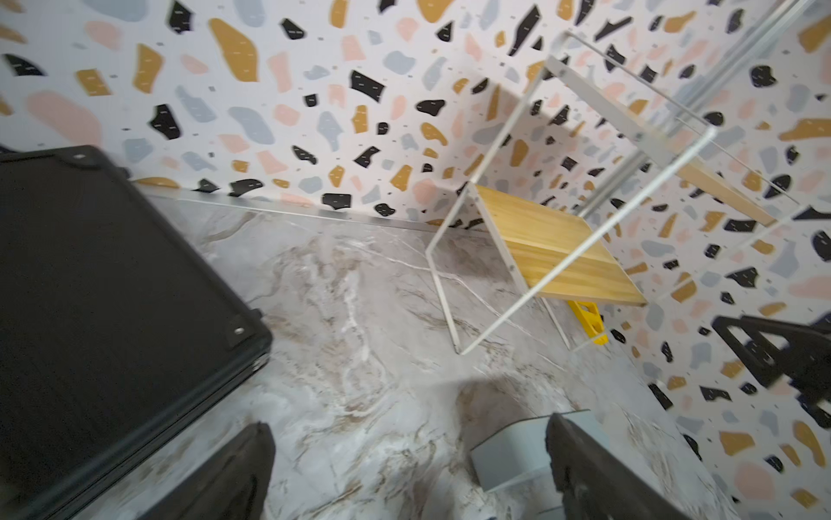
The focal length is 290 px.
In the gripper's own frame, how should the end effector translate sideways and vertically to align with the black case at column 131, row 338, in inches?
Go 8.9 in left and 2.5 in down.

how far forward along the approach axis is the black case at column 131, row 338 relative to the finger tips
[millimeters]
125 mm along the approach axis.

